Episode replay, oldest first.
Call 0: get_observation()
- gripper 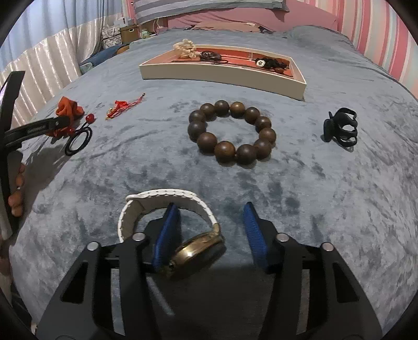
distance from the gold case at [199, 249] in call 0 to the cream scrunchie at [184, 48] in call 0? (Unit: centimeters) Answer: ~48.4cm
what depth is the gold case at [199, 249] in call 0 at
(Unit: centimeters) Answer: ~7.7cm
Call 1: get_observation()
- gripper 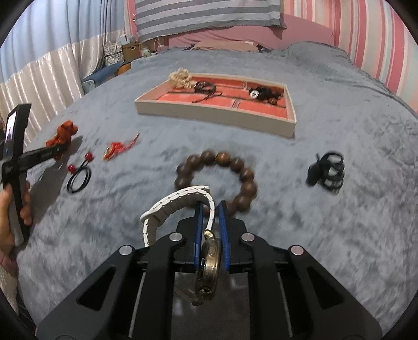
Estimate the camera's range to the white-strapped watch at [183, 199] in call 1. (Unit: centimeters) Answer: ~12.2cm
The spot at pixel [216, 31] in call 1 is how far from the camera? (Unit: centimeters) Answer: ~132.2cm
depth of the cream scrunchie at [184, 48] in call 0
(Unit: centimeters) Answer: ~37.0cm
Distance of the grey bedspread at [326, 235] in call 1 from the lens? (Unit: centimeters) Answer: ~13.5cm
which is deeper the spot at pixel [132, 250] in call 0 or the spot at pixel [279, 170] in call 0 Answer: the spot at pixel [279, 170] in call 0
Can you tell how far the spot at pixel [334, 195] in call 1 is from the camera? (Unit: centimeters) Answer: ~16.6cm
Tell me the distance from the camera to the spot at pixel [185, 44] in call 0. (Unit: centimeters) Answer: ~38.2cm
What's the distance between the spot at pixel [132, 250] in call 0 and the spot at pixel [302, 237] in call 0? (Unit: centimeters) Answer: ~12.0cm
